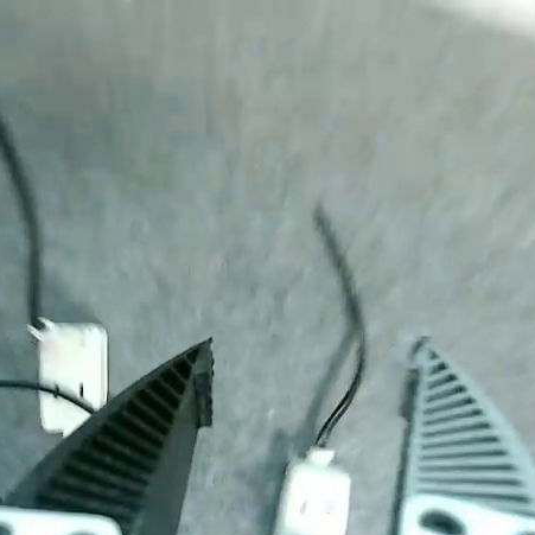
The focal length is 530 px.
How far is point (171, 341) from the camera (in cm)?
34.9
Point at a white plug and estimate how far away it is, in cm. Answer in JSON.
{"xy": [313, 510], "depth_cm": 28.2}
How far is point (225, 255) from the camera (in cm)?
34.9
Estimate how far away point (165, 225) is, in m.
0.37
